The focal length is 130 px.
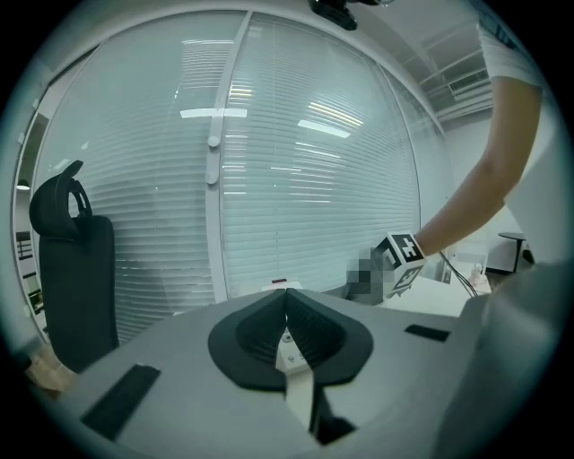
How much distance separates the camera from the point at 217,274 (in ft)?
0.992

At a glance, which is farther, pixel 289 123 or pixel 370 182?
pixel 370 182

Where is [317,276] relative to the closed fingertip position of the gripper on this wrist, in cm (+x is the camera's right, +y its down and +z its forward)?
(9.5, 11.1, 32.8)

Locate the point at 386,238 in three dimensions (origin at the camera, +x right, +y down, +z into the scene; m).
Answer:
(0.166, 0.018, 0.199)

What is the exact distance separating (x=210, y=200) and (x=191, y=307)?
1.013 feet

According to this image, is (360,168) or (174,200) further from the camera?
(360,168)

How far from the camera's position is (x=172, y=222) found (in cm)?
28.7

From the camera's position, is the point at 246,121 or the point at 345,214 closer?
the point at 246,121

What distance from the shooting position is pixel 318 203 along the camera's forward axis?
423 millimetres

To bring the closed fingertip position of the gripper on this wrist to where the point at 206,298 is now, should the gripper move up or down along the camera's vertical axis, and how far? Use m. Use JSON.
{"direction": "down", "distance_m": 0.147}

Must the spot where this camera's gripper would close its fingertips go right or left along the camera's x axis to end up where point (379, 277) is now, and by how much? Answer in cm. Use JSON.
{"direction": "right", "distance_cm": 15.5}

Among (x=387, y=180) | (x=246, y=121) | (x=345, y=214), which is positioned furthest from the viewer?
(x=387, y=180)

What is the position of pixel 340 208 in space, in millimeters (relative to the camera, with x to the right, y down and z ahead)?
(185, -69, 452)

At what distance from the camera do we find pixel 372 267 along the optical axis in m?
0.229

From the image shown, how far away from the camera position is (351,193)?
46.7cm

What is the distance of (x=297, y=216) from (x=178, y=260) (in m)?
0.355

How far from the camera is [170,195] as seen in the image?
279 mm

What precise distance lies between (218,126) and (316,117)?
0.338m

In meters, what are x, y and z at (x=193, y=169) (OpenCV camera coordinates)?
(-0.244, -0.152, 0.293)

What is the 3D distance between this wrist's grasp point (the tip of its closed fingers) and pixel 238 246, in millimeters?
280

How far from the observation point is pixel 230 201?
1.100 feet

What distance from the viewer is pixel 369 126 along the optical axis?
501 millimetres

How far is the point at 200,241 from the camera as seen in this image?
312 mm

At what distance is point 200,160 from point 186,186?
0.078 m

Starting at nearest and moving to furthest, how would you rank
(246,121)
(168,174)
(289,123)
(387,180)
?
(168,174) → (246,121) → (289,123) → (387,180)

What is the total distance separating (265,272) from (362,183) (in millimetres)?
490

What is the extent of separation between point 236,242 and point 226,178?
17.2cm
